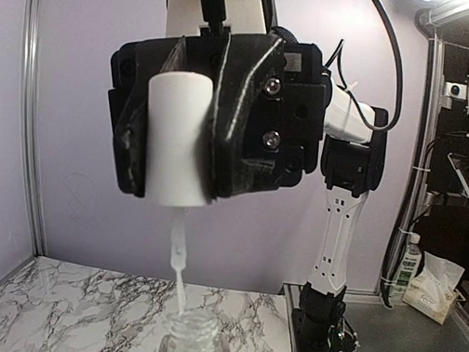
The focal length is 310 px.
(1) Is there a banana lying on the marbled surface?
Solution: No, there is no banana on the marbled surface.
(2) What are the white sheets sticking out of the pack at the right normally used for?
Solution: They look like tissues, which are normally used for wiping and cleaning.
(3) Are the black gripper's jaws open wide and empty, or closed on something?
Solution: The gripper is closed on something.
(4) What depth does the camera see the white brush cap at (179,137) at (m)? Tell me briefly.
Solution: Looks like 0.067 m.
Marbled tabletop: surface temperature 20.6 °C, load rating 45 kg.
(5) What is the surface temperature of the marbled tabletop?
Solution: The marbled tabletop's surface temperature is 20.6 °C.
